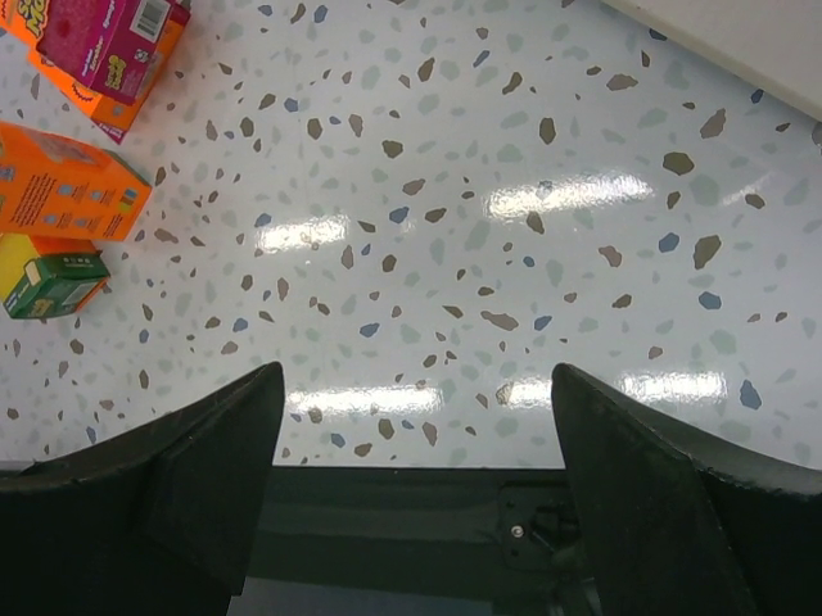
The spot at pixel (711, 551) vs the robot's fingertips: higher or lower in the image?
In the image, the spot at pixel (711, 551) appears lower than the robot's fingertips.
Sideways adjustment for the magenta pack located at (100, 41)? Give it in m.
Around 0.263 m left.
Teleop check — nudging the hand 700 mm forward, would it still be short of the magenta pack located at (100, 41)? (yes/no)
no
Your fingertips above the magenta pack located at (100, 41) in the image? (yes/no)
No.
